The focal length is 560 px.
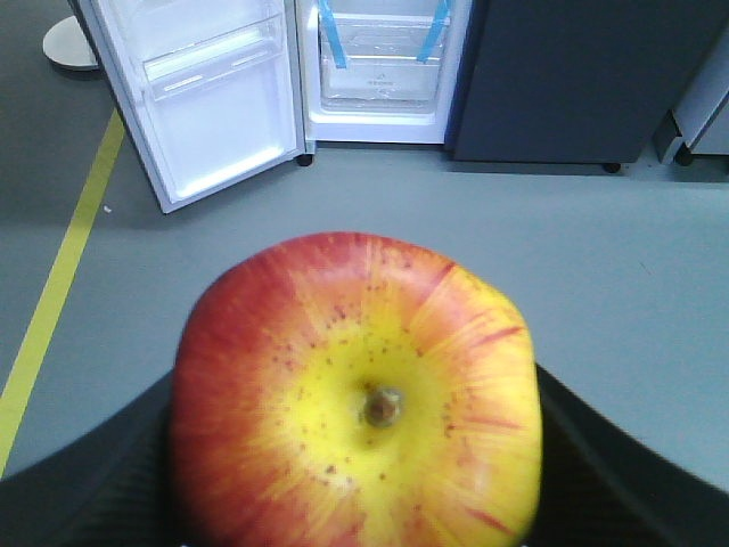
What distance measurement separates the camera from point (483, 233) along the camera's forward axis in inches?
53.49

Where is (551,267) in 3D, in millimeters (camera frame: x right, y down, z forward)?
(440, 25, 1305)

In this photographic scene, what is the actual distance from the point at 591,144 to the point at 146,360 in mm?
1146

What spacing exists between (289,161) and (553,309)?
75.0cm

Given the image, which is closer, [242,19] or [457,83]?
[242,19]

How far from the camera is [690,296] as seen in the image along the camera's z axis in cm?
126.8

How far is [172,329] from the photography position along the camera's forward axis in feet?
3.926

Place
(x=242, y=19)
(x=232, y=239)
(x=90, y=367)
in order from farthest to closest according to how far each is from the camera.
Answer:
(x=232, y=239), (x=90, y=367), (x=242, y=19)

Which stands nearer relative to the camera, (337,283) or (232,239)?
(337,283)

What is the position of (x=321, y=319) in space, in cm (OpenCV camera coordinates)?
(-0.7, 1.1, 9.6)

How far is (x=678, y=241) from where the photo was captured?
4.463 feet

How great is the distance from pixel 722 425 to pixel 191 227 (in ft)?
3.959

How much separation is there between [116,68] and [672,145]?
1.333 metres

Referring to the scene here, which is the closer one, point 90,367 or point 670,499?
point 670,499

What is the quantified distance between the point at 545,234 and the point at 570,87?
341 millimetres

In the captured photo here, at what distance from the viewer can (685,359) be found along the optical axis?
1.180 metres

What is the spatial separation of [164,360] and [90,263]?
1.027 ft

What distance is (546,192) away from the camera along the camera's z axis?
144.0 centimetres

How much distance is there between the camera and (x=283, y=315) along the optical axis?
0.315 ft

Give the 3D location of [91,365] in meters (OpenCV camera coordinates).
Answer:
(-0.545, 0.220, 1.143)

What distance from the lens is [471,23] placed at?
1185mm

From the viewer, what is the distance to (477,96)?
1.276 m

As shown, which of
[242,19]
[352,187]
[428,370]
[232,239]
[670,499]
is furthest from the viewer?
[352,187]
